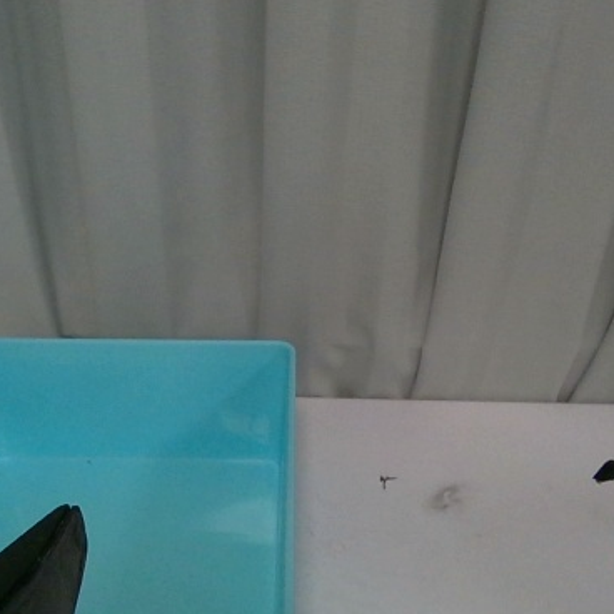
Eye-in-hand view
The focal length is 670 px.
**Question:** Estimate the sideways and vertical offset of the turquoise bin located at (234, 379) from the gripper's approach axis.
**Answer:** It's 4.4 cm left and 17.8 cm down in the gripper's frame.

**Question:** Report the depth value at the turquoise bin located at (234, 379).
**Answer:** I'd say 48.3 cm.

